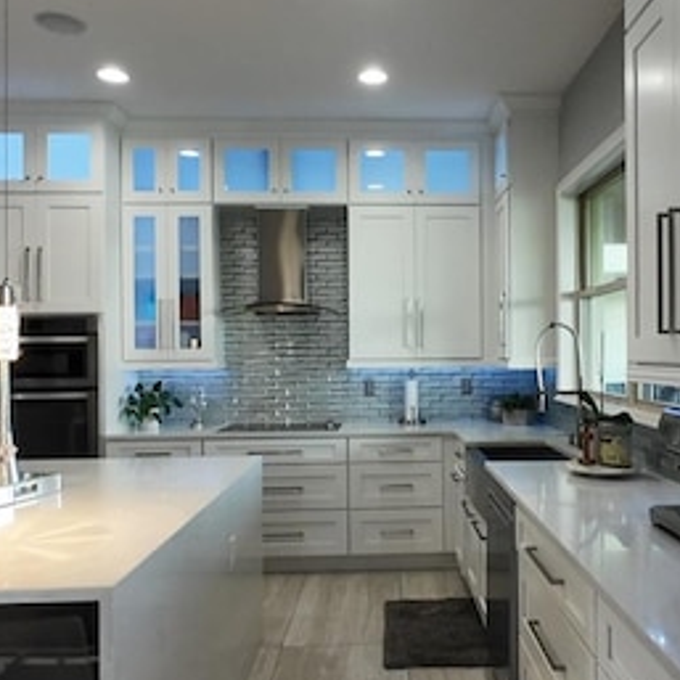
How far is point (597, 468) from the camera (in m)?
2.573
